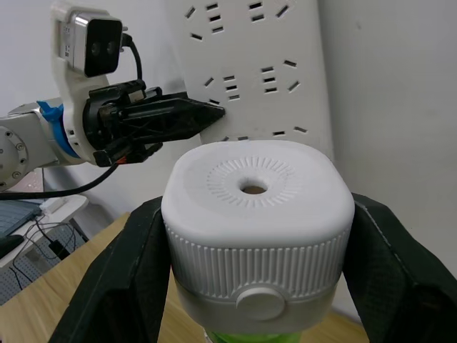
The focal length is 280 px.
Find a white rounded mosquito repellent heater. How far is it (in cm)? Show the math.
Location: (258, 212)
Opposite edges: (168, 237), (348, 237)
Size in pixels = 348 − 168 = 180 px
Physical size ≈ 4.8 cm
Depth = focal length × physical size ÷ size in pixels = 280 × 4.8 ÷ 180 = 7.5 cm
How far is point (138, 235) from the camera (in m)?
0.070
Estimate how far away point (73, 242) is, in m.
0.854
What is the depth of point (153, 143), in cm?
22.7
